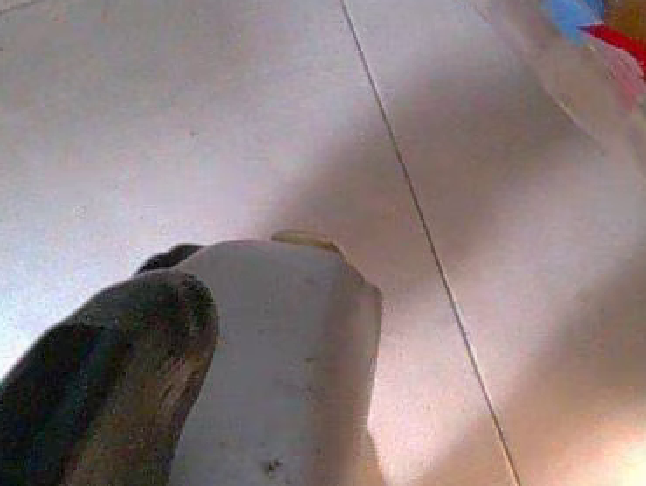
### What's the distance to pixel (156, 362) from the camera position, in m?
Approximately 0.081 m.

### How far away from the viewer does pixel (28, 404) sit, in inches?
Close to 2.6 in.

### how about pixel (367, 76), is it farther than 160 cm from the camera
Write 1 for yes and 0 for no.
0

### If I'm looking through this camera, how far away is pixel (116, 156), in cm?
62.6 cm, roughly.

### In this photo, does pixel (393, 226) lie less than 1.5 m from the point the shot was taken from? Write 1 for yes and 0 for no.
1

